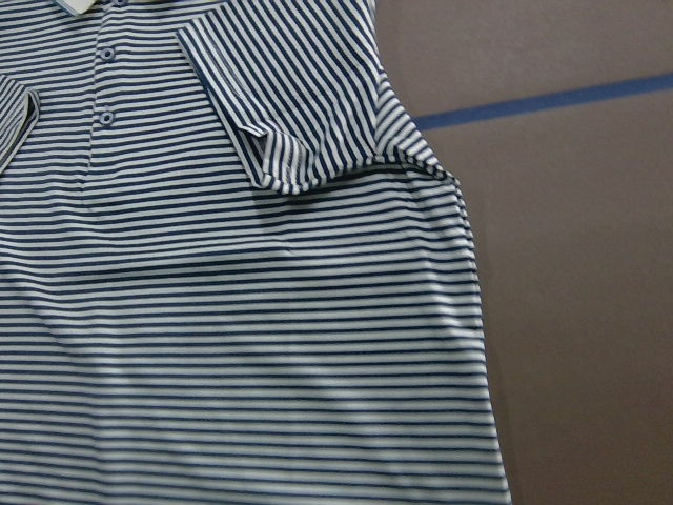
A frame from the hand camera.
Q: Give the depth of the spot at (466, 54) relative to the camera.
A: 30.1 centimetres.
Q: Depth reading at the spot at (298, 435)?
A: 26.6 centimetres.
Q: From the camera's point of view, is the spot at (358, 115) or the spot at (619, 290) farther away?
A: The spot at (358, 115).
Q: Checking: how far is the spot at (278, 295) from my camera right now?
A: 28.8 centimetres.
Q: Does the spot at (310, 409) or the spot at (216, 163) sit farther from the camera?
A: The spot at (216, 163).
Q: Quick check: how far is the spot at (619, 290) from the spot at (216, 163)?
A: 24.8 centimetres.
